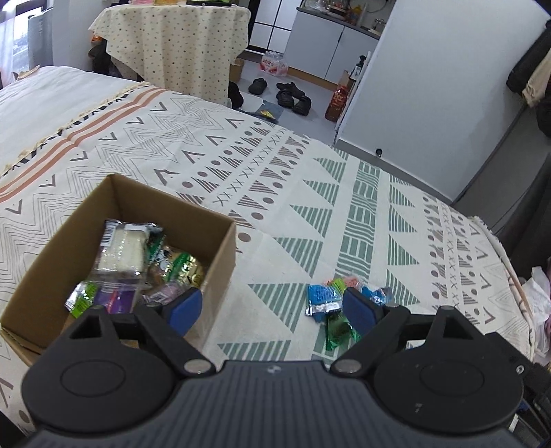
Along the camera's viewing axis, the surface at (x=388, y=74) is 112.2 centimetres out.
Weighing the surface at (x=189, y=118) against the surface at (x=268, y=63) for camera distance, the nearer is the surface at (x=189, y=118).
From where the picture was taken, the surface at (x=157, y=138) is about 44.7 centimetres away.
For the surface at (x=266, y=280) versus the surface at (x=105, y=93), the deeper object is the surface at (x=105, y=93).
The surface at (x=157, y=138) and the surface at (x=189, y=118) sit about 10.9 centimetres from each other.
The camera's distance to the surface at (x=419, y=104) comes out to 114.7 centimetres.
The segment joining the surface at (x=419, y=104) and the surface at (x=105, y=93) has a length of 146.9 centimetres.
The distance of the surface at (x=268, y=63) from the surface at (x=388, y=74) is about 139.7 centimetres.
